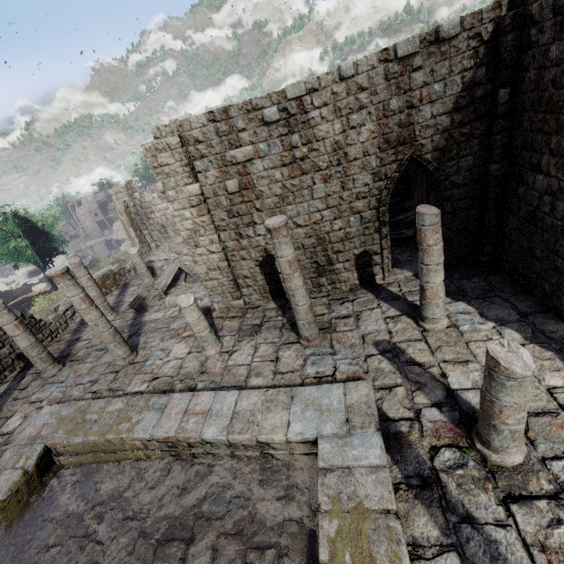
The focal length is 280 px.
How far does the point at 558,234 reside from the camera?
6.36 meters

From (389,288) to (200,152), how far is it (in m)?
7.82

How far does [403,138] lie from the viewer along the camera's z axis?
323 inches

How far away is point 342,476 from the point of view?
195 inches

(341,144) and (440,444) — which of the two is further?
(341,144)

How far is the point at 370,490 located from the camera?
15.2ft

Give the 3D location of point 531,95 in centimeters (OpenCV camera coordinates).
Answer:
(581, -433, 656)

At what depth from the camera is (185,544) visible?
17.1 feet

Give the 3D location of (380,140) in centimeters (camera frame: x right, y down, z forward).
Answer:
(289, -417, 830)

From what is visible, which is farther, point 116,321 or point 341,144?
point 116,321

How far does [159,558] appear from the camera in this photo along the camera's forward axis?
5.14 metres

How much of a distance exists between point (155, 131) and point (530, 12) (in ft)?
32.3

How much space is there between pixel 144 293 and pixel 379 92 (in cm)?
1352

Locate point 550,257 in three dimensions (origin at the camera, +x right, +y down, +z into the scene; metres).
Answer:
(6.42, -0.58, 6.75)

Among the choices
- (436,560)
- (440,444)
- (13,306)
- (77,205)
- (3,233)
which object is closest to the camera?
(436,560)

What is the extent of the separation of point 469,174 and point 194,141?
8.44 meters

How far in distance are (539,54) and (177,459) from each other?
40.2ft

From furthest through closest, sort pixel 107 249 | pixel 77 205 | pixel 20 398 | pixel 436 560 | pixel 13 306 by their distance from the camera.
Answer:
pixel 77 205 > pixel 107 249 > pixel 13 306 > pixel 20 398 > pixel 436 560

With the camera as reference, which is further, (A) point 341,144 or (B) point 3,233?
(B) point 3,233

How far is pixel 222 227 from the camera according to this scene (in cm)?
1023

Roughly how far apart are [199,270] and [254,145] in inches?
196

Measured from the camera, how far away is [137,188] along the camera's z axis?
69.1m

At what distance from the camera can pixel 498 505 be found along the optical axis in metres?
4.30
